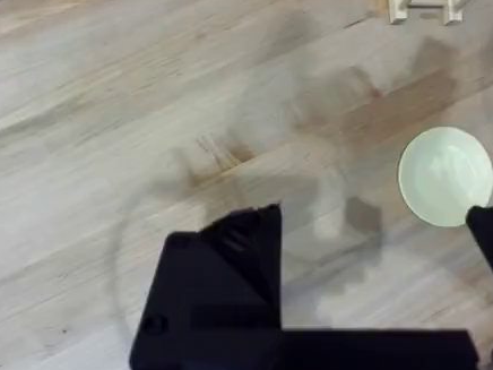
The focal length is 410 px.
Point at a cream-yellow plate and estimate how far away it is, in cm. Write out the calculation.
Location: (444, 165)
Endpoints: (409, 206), (481, 145)
Apparent size = √((481 − 409)² + (206 − 145)²) = 94 px
Physical size ≈ 11.4 cm
Distance from the camera = focal length × physical size / apparent size = 410 × 11.4 / 94 = 49.7 cm
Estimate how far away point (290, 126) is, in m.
0.461
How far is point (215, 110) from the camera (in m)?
0.451
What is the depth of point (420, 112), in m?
0.482
